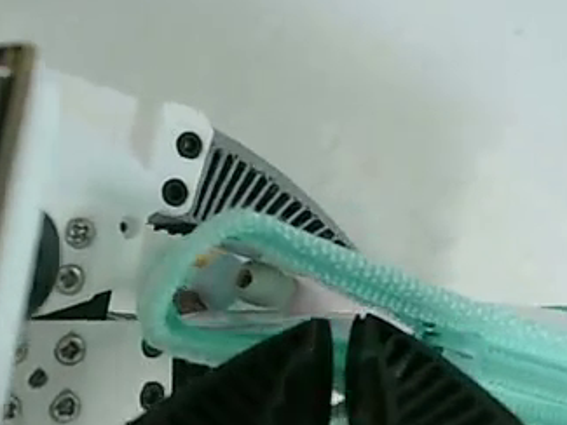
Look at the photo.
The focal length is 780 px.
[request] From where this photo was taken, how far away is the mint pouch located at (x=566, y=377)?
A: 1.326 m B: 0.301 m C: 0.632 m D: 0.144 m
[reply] D
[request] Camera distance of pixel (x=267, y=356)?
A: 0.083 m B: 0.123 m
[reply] B
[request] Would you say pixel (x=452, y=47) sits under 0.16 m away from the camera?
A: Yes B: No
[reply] B
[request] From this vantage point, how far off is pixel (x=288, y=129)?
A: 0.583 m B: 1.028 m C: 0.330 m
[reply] C
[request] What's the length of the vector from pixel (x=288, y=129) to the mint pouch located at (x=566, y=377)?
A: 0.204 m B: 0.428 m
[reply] A
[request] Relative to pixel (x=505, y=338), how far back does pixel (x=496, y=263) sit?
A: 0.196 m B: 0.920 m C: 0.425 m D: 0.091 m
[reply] A
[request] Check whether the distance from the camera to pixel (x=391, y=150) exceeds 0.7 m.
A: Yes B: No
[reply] B
